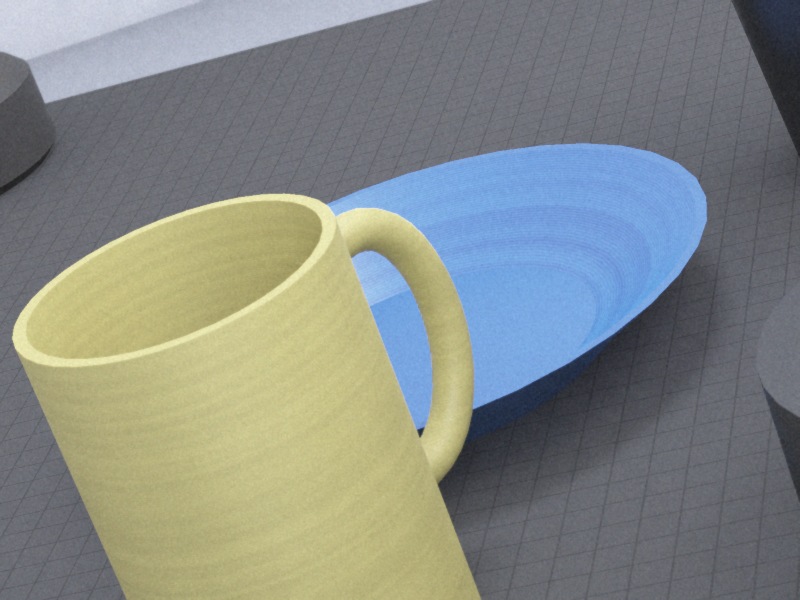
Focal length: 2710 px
Prompt: Camera-to-mug at (255,406) range?
(a) 22 in
(b) 37 in
Response: a

Prompt: Along the viewing direction, how far away is the surface at (434,231)?
(a) 31 in
(b) 57 in
Response: a

Prompt: Is the surface at (319,406) out past 40 in from the camera?
(a) Yes
(b) No
Response: b

Prompt: Tell me if the surface at (275,508) is beyond 40 in from the camera.
(a) No
(b) Yes
Response: a

Prompt: What is the direct line distance between the surface at (784,493) and the mug at (255,406)?
(a) 3 in
(b) 5 in
Response: b

Prompt: So how far away from us is the surface at (736,31) in this picture?
(a) 35 in
(b) 17 in
Response: a

Prompt: Say whether the surface at (133,407) is located less than 40 in from the camera that shot this.
(a) Yes
(b) No
Response: a

Prompt: Is the surface at (386,280) out past 10 in from the camera?
(a) No
(b) Yes
Response: b

